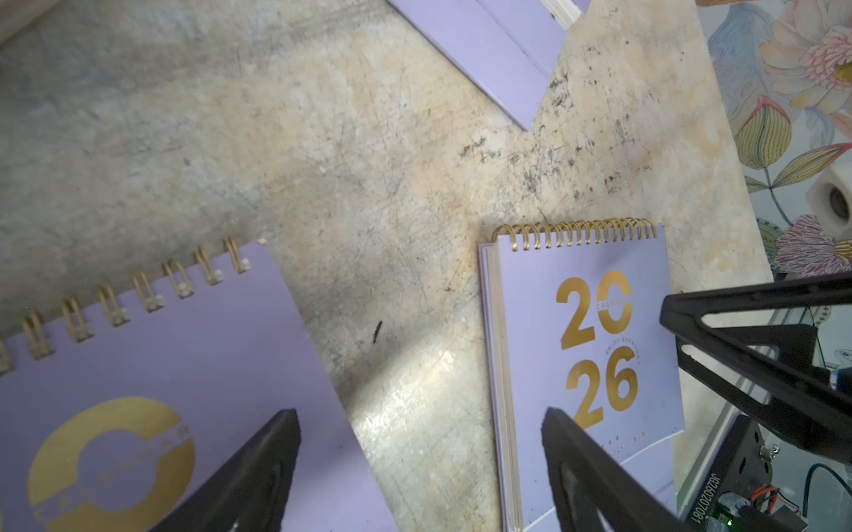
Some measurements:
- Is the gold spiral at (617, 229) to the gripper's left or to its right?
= right
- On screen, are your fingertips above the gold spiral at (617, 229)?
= no
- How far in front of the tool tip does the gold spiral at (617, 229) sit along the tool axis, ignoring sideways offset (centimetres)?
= 11.4
